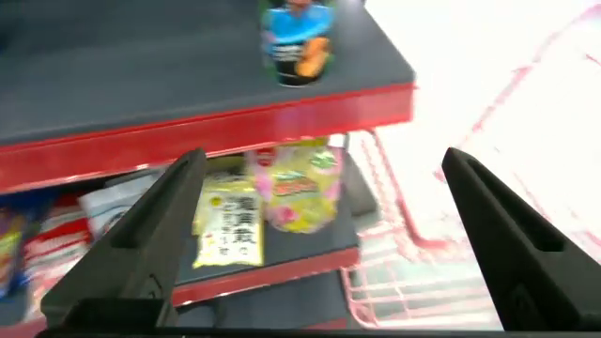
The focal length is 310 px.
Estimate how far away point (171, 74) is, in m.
0.30
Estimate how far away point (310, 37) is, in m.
0.25
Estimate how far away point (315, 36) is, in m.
0.25
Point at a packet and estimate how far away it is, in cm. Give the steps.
Pixel: (295, 170)
Endpoints: (257, 189), (339, 189)
Size in pixels = 339 - 257 = 82 px
Actual size ≈ 15.5 cm
Depth = focal length * actual size / size in pixels = 310 * 15.5 / 82 = 58.6 cm
